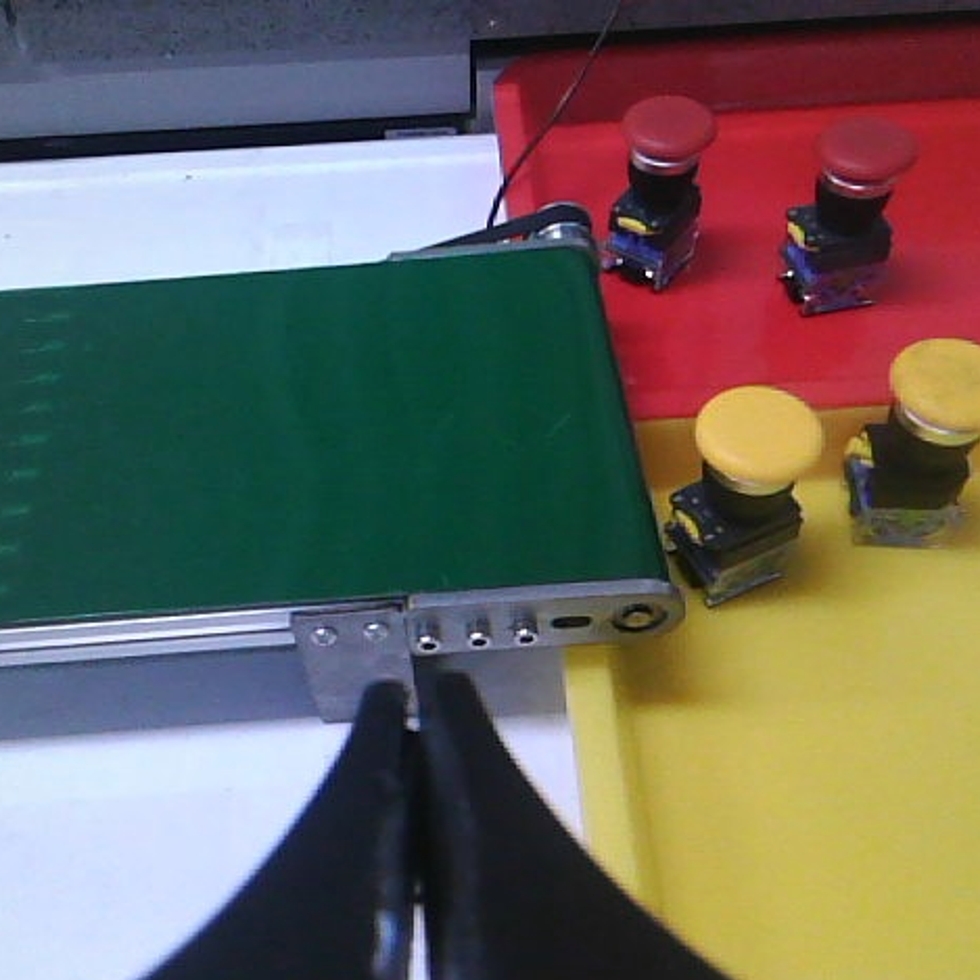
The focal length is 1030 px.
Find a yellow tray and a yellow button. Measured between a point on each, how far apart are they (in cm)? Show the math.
Yellow tray: pixel (834, 774), depth ~ 32.6 cm
Yellow button: pixel (757, 433), depth ~ 31.5 cm
Difference across the image ~ 11.0 cm
Depth difference = 32.6 - 31.5 = 1.1 cm
Total distance = sqrt(difference across the image**2 + depth difference**2) = sqrt(11.0**2 + 1.1**2) = 11.1 cm
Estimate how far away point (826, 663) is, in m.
0.349
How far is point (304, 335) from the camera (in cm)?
36.6
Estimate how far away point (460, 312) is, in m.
0.369
